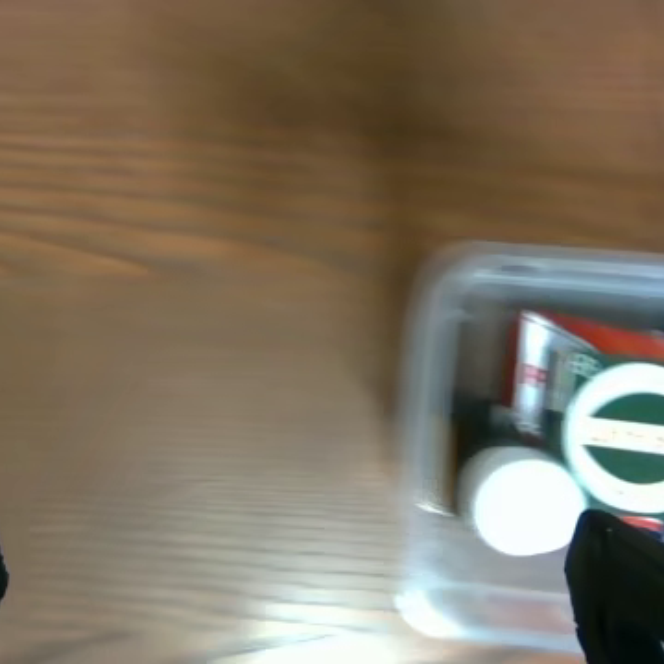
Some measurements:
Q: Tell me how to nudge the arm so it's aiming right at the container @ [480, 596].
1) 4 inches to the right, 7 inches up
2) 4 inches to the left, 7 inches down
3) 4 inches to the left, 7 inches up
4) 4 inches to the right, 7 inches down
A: 4)
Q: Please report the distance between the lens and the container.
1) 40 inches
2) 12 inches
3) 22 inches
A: 2)
